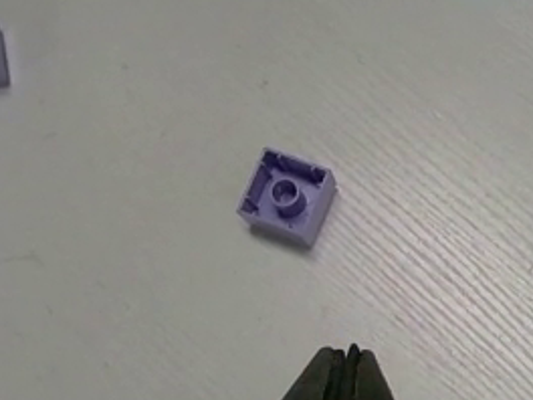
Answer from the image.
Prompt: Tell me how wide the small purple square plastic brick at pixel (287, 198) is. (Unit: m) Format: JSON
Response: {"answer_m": 0.036}

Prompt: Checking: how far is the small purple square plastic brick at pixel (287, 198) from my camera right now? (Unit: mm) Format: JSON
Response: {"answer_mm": 354}

